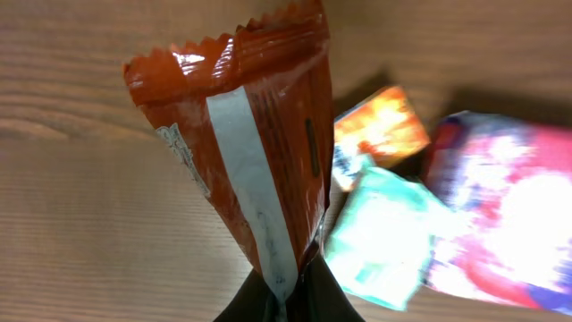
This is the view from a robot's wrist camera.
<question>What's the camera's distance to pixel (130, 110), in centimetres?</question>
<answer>Approx. 24.5 cm.</answer>
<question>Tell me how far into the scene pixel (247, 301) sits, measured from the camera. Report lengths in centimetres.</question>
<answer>Approx. 6.1 cm.</answer>
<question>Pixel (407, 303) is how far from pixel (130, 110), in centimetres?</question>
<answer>Approx. 30.2 cm.</answer>
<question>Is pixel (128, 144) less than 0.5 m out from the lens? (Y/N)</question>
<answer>Y.</answer>
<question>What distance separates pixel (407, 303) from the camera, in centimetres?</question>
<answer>Approx. 26.9 cm.</answer>
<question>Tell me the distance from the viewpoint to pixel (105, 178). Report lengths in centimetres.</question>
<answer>Approx. 25.4 cm.</answer>
